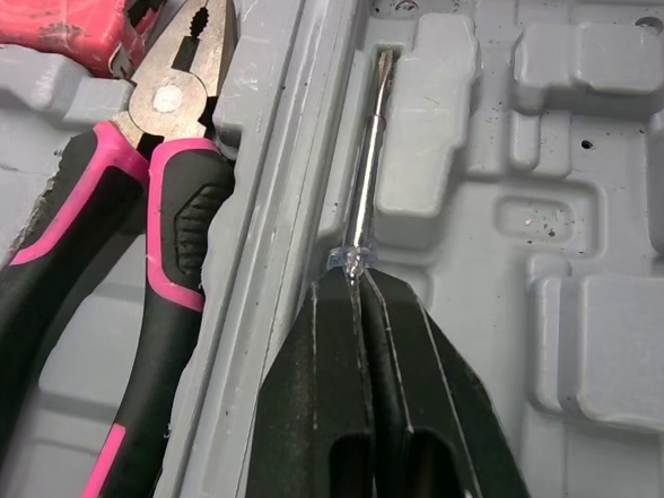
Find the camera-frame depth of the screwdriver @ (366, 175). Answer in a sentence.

The screwdriver @ (366, 175) sits about 10.9 centimeters away.

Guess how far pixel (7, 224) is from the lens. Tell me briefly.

About 13.4 centimeters.

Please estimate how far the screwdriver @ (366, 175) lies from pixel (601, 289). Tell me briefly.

Approximately 5.7 centimeters.

